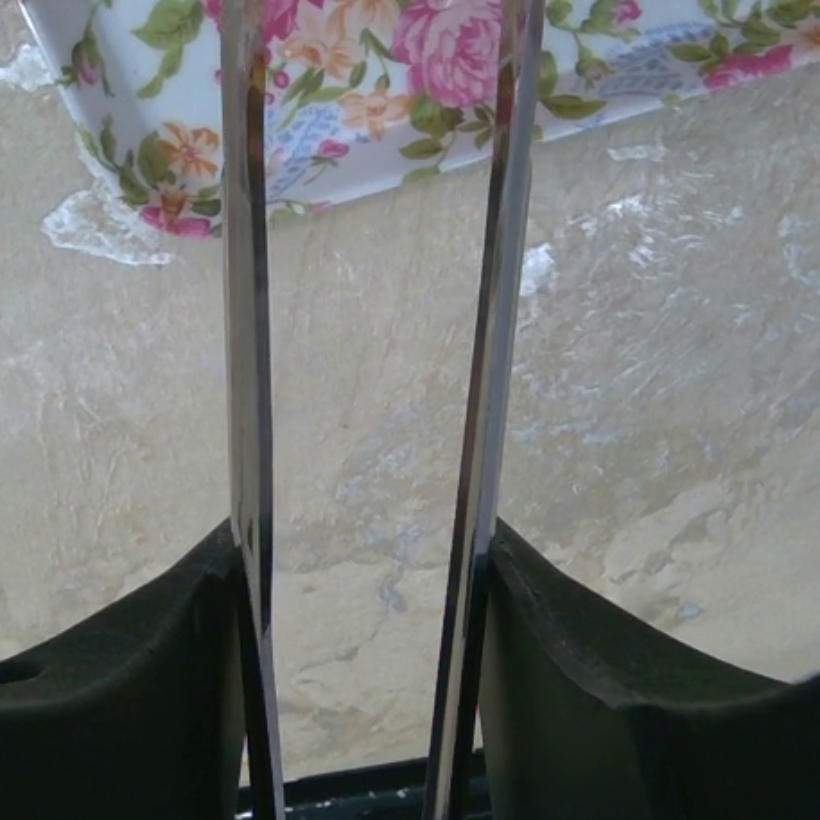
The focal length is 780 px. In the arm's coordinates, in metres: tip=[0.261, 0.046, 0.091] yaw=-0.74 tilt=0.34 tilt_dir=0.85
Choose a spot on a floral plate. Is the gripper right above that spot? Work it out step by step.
Floral plate: at (381, 97)
Where the gripper would land: (368, 341)
Gap right in the image ≈ 0.003 m
Gap up in the image ≈ 0.065 m
Image right, in the arm's axes = (cos(yaw), sin(yaw)) = (cos(-0.74), sin(-0.74)) = (0.738, -0.674)
Image up, in the arm's axes = (-sin(yaw), cos(yaw)) = (0.674, 0.738)
Move = gap right · image right + gap up · image up = 0.003 · (0.738, -0.674) + 0.065 · (0.674, 0.738) = (0.046, 0.046) m
Goal = tip + move = (0.261, 0.046) + (0.046, 0.046) = (0.307, 0.092) m
Distance to move = √(0.046² + 0.046²) = 0.065 m
Lined up (within 0.02 m)? 0.065 ≥ 0.02, so no
